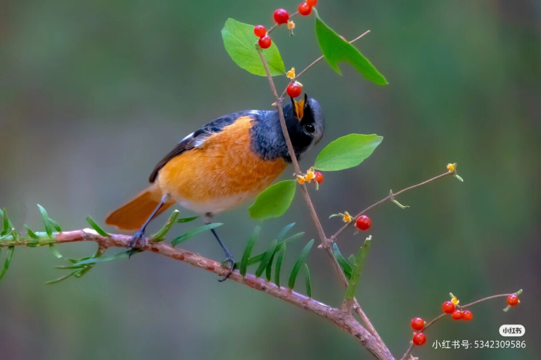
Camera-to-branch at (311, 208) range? 12.9 in
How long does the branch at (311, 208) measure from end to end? 5.9 in
